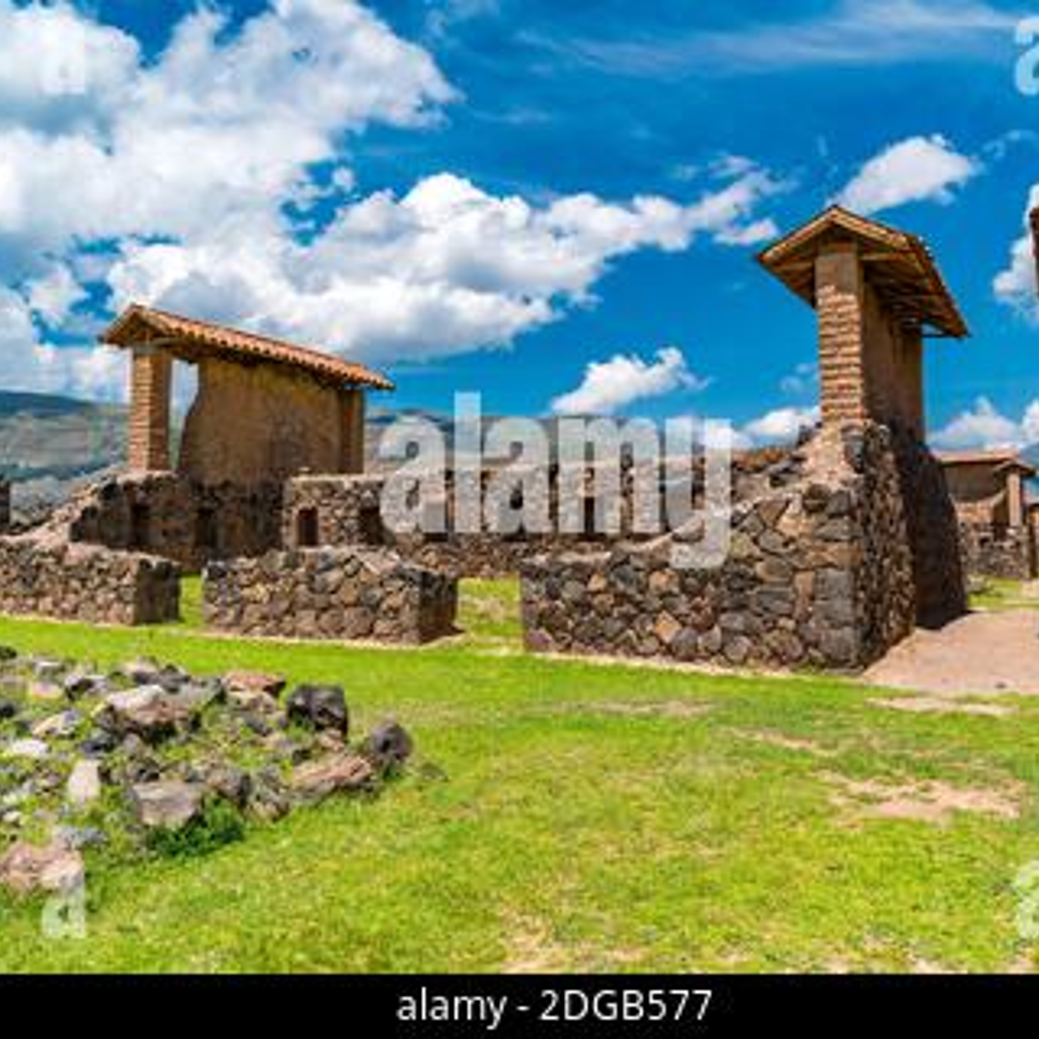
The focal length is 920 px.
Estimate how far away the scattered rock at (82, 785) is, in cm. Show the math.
Opposite edges: (84, 759), (84, 805)
Physical size ≈ 27.2 cm
Apparent size = 805 - 759 = 46 px
Depth = focal length * physical size / apparent size = 920 * 27.2 / 46 = 544.0 cm
